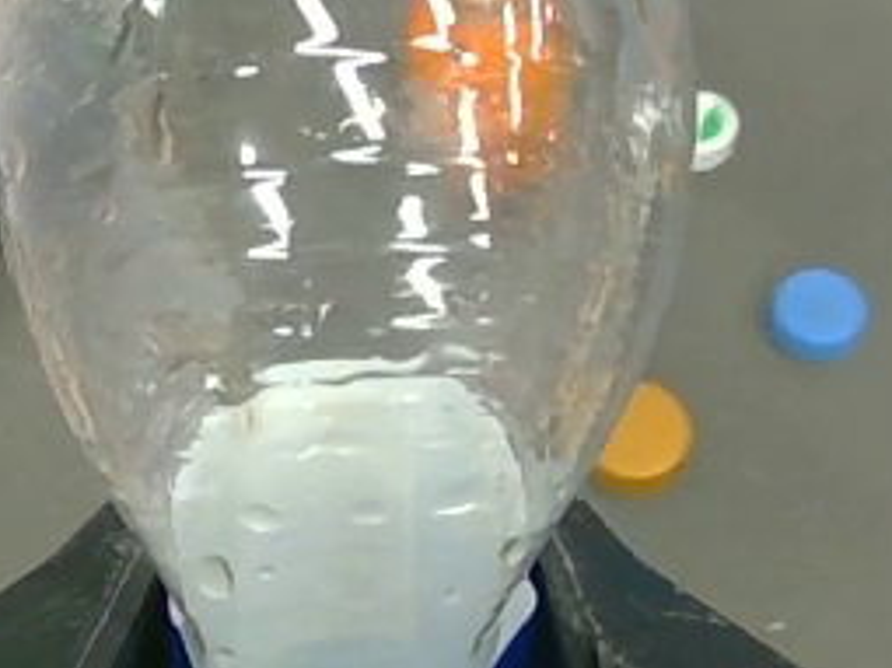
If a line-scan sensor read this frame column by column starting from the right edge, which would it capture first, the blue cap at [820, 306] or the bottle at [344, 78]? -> The blue cap
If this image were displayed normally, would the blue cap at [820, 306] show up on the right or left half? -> Right
